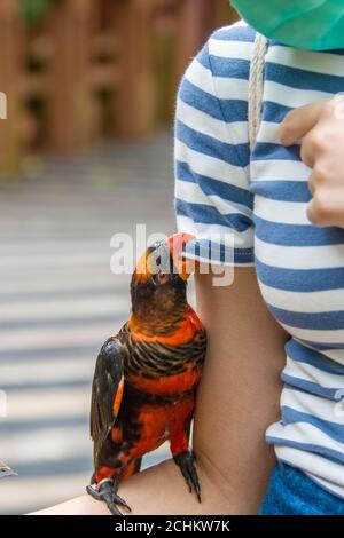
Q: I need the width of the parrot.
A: It measures about 0.08 m.
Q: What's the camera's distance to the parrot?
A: Maybe 1.33 m.
